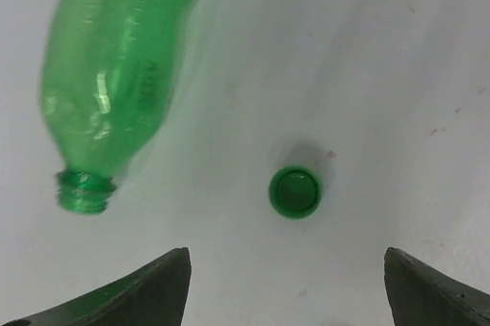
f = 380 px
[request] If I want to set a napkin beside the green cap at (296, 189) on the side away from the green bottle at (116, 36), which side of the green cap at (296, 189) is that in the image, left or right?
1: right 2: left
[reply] 1
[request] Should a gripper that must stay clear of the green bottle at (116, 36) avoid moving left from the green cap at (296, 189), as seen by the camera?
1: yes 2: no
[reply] 1
